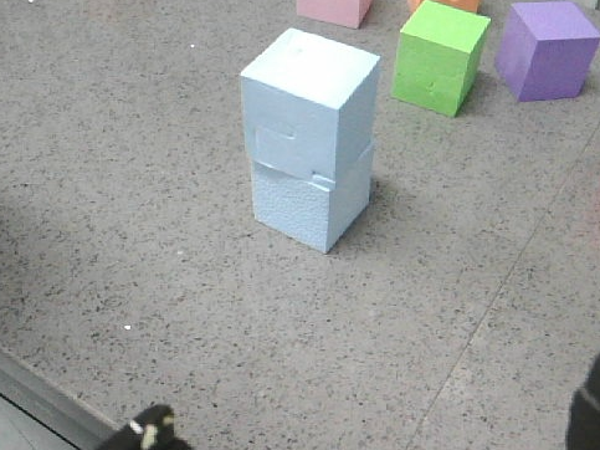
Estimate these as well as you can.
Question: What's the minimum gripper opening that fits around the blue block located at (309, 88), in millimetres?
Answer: 81 mm

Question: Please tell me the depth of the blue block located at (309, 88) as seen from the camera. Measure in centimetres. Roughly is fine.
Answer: 34 cm

